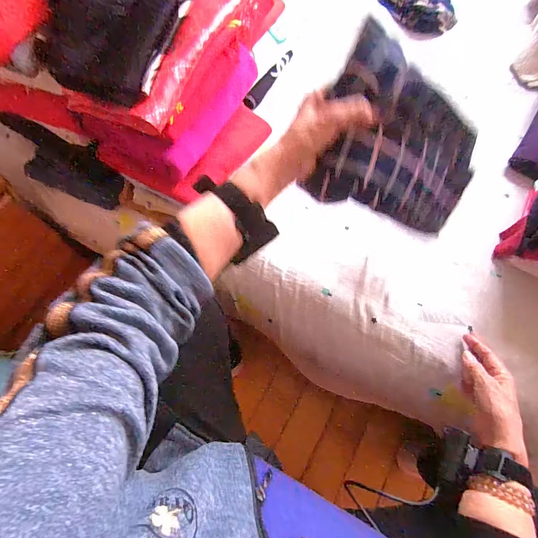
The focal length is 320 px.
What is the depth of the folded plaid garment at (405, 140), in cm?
39.6
